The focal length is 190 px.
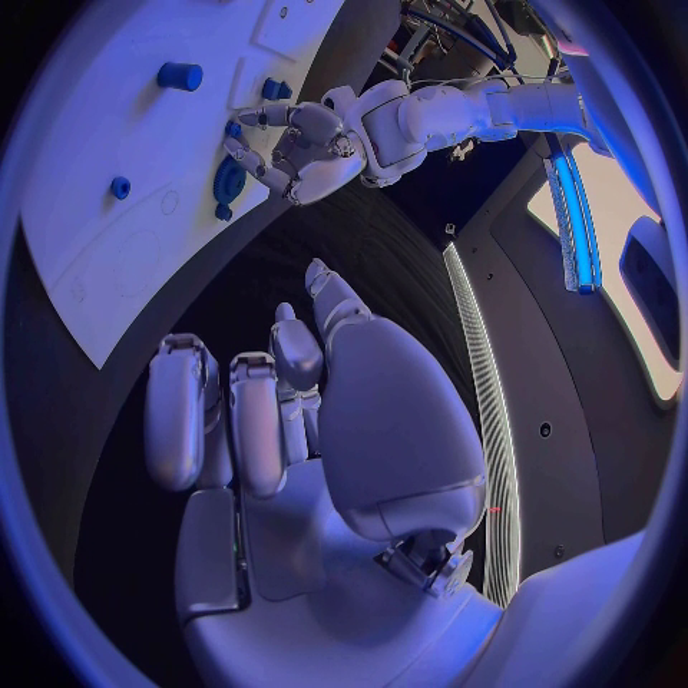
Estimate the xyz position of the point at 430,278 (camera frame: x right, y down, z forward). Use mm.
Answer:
(993, -561, 1904)

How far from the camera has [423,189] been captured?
2321 millimetres

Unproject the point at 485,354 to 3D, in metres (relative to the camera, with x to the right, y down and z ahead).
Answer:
(1.462, 0.091, 1.599)

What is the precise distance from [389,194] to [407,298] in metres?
1.80

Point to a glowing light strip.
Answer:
(575, 199)

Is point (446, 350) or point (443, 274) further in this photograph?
point (443, 274)

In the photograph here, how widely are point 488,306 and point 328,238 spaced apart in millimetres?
1832

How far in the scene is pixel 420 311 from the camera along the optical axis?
1416 mm

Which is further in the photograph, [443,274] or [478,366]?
[443,274]

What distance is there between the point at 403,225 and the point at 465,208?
4.252 ft

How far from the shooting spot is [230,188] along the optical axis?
20.6 centimetres

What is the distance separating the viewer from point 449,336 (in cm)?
159.2

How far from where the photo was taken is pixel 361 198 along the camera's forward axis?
171.7 centimetres

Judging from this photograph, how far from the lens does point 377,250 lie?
1.40 meters

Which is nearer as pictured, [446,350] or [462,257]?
[446,350]

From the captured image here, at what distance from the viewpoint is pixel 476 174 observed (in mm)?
2044

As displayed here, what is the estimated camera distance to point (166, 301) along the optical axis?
214 millimetres

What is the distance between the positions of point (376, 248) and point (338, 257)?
48.7 cm
